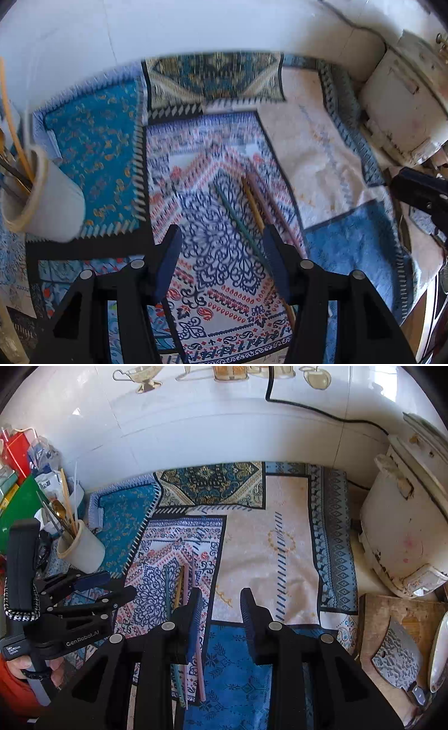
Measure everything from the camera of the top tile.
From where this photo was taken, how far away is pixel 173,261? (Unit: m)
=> Approx. 0.092 m
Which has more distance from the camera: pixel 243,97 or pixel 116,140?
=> Pixel 243,97
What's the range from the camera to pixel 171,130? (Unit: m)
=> Approx. 0.242 m
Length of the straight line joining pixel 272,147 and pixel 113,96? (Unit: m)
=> Approx. 0.279 m
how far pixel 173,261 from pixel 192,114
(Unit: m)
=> Approx. 0.220 m
